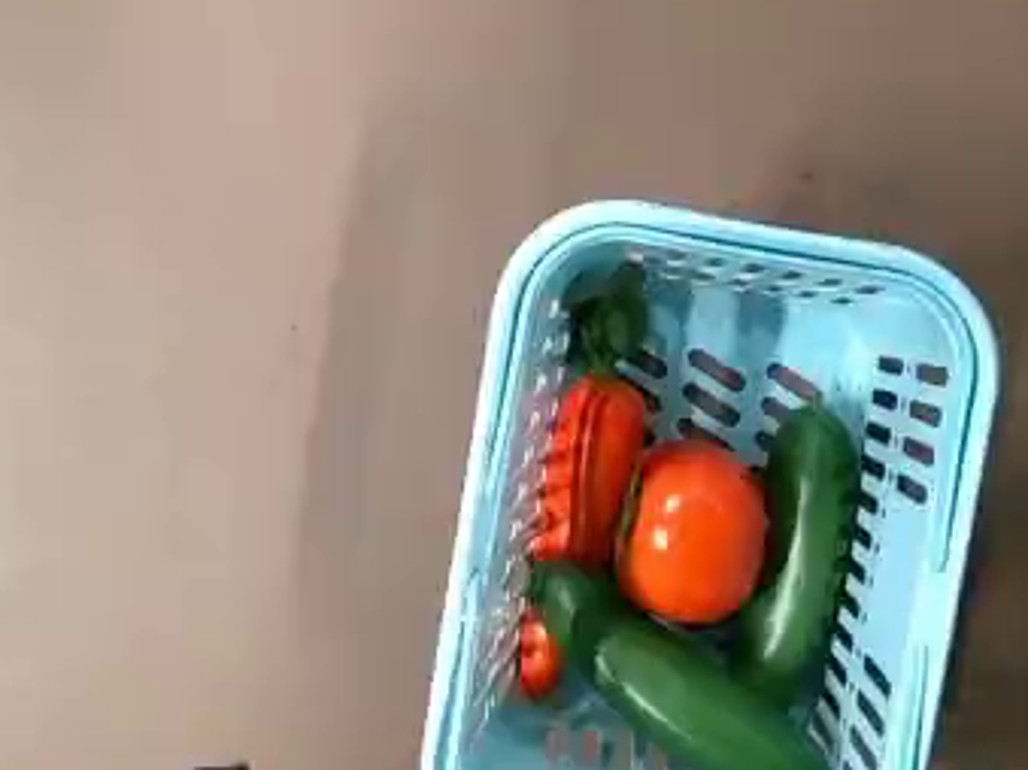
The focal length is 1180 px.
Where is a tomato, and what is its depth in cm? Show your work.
Pixel: (692, 532)
Edges: (678, 624), (714, 442)
Size in pixels = √((714 − 678)² + (624 − 442)²) = 186 px
Physical size ≈ 8.6 cm
Depth = focal length × physical size ÷ size in pixels = 1180 × 8.6 ÷ 186 = 54.6 cm
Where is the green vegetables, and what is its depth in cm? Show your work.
Pixel: (698, 701)
Edges: (641, 732), (702, 653)
Size in pixels = √((702 − 641)² + (732 − 653)²) = 100 px
Physical size ≈ 4.5 cm
Depth = focal length × physical size ÷ size in pixels = 1180 × 4.5 ÷ 100 = 53.1 cm
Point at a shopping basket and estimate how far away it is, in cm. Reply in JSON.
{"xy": [914, 553], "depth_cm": 49.1}
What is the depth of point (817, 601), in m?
0.570
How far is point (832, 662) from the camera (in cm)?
57.6
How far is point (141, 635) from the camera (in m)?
0.606
